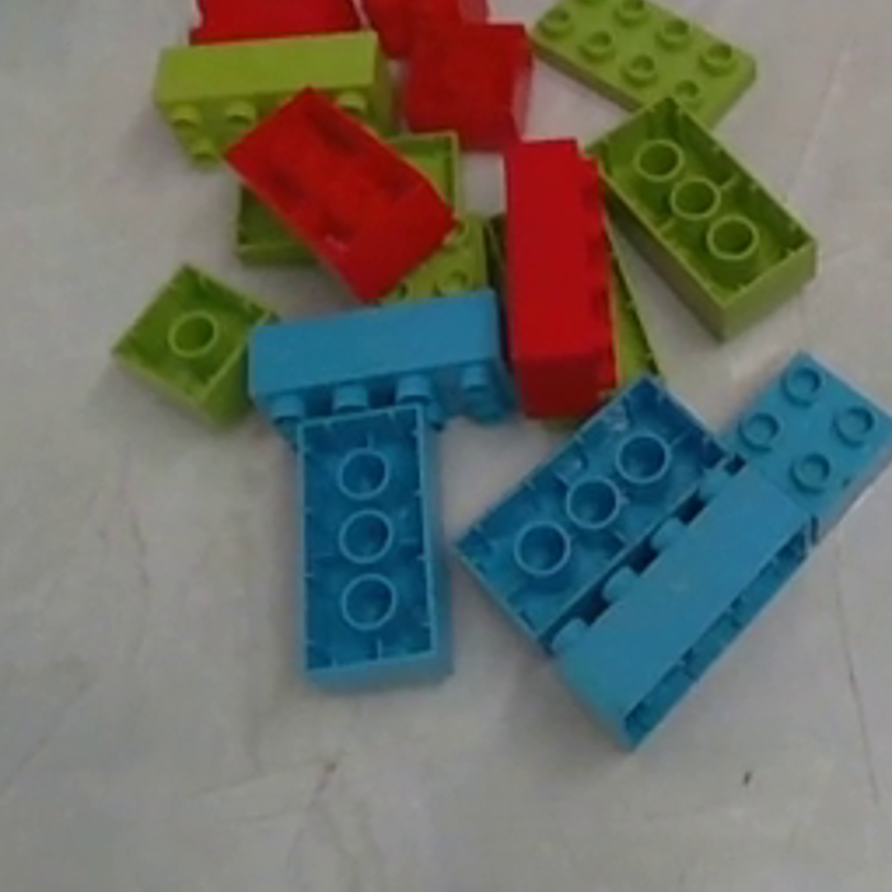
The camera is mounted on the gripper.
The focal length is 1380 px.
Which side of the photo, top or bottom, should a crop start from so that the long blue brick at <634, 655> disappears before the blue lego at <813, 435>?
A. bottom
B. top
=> A. bottom
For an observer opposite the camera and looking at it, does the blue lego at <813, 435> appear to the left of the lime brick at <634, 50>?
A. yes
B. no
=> A. yes
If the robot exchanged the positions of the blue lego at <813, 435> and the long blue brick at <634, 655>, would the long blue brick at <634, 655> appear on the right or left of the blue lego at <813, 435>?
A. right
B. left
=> A. right
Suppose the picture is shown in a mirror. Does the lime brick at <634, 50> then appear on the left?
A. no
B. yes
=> B. yes
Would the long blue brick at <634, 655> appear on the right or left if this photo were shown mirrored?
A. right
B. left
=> B. left
